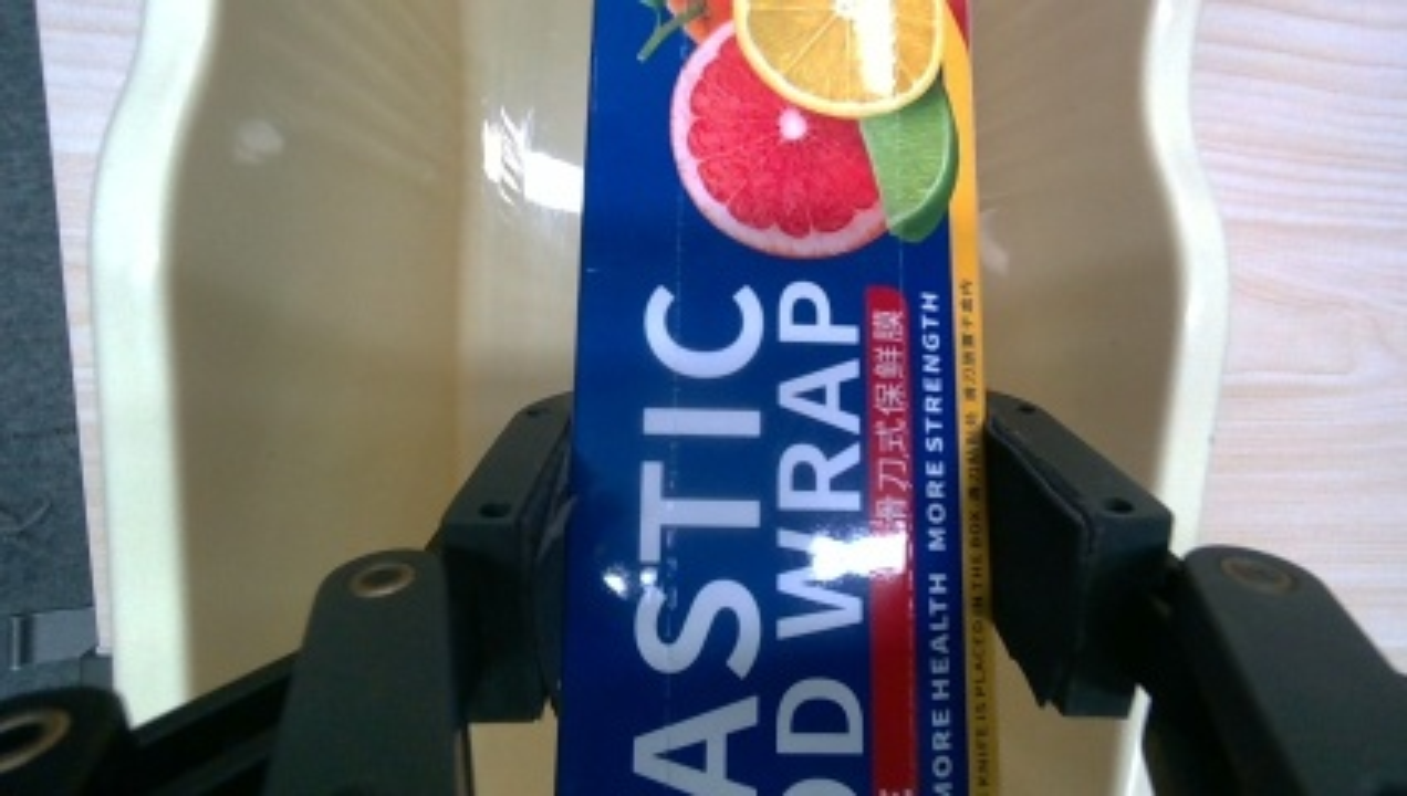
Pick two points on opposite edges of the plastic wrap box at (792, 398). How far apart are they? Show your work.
Actual span ≈ 5.1 cm
Opposite edges: (575, 398), (980, 398)
Span in the image = 980 - 575 = 405 px
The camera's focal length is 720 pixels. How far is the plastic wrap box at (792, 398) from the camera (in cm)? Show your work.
Depth = focal length · actual span / span in the image = 720 · 5.1 / 405 = 9.1 cm
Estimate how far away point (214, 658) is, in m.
0.108
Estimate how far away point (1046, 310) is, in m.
0.154
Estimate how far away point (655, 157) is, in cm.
9.3
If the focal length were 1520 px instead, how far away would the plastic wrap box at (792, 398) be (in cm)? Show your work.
Depth = focal length · actual span / span in the image = 1520 · 5.1 / 405 = 19.1 cm
